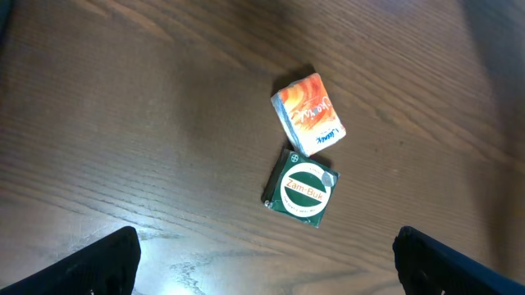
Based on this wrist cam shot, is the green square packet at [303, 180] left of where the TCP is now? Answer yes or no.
no
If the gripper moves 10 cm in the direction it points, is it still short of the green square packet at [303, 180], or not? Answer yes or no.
yes
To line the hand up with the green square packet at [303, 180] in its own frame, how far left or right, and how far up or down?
4.0 cm to the right; 7.6 cm down
